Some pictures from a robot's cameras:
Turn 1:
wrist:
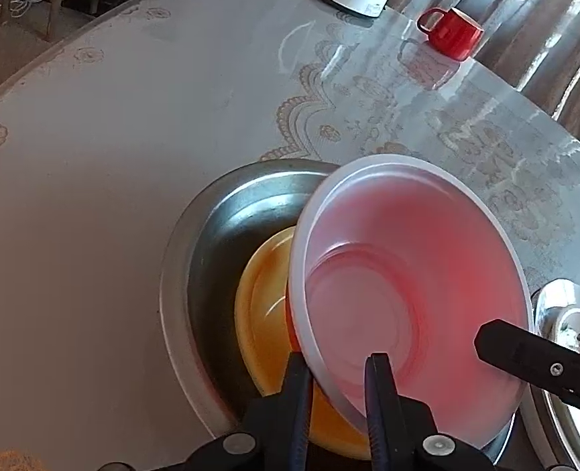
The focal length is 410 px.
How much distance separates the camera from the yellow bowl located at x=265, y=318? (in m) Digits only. 0.163
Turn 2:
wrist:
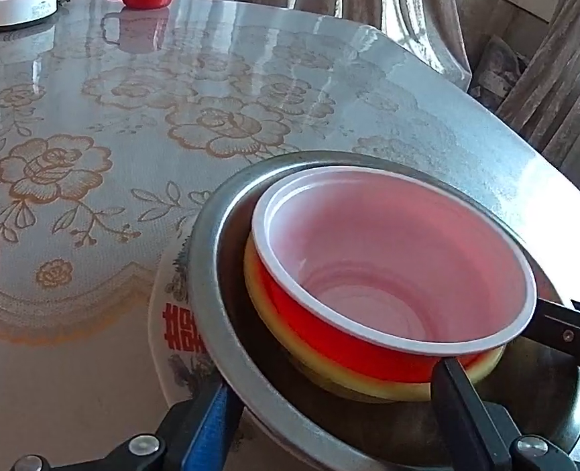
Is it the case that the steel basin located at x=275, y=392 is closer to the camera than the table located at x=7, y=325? Yes
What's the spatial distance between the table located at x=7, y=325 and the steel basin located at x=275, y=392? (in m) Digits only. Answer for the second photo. 0.151
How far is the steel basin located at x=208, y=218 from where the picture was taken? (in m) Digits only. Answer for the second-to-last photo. 0.167
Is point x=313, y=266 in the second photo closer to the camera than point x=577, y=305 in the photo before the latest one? Yes
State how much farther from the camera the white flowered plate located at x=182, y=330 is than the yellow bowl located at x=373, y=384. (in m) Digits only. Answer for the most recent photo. 0.034
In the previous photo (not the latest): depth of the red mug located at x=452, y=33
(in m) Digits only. 0.669
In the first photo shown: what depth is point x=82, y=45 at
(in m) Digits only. 0.294
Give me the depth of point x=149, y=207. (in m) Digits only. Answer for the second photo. 0.254
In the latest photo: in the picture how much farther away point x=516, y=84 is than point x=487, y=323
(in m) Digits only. 1.979
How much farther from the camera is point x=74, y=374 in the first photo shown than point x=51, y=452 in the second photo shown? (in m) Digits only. 0.023
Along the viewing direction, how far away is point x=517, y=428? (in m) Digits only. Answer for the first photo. 0.224
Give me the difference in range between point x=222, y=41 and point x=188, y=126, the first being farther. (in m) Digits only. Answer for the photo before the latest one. 0.099
